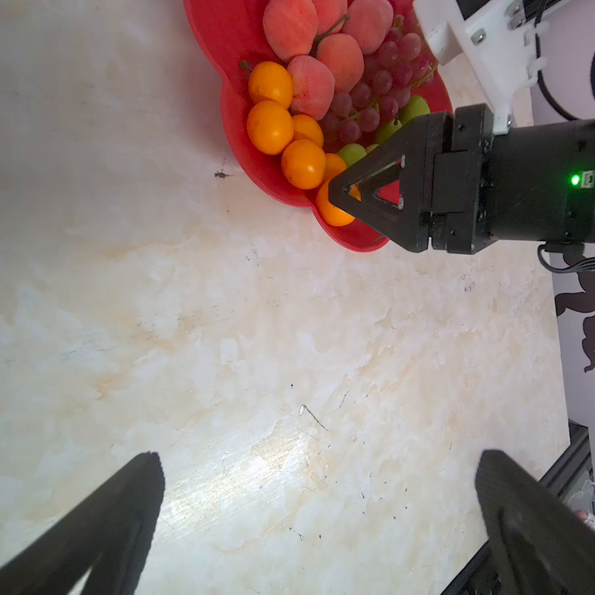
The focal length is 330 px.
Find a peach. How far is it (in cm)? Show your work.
Location: (313, 79)
Edge pixels: (293, 88), (334, 88)
Span in pixels = 334 - 293 = 41 px
Real span: about 3.1 cm
Distance = focal length * real span / span in pixels = 330 * 3.1 / 41 = 25.0 cm
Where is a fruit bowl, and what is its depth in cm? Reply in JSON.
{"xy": [224, 21], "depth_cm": 22.1}
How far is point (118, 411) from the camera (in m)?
0.195
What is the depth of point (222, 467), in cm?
22.8
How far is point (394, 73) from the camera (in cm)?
29.3
